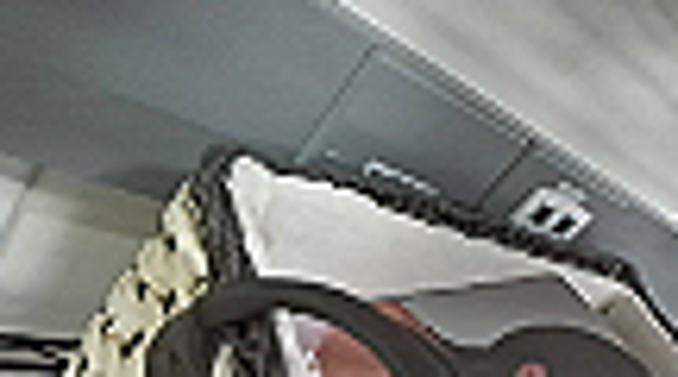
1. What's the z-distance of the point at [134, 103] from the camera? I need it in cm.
25.4 centimetres
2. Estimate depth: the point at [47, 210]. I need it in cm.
32.3 centimetres
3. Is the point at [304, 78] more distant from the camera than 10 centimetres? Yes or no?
Yes
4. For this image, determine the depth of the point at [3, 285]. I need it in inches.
13.5 inches
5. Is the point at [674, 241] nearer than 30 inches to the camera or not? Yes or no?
Yes
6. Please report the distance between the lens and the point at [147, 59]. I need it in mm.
243 millimetres
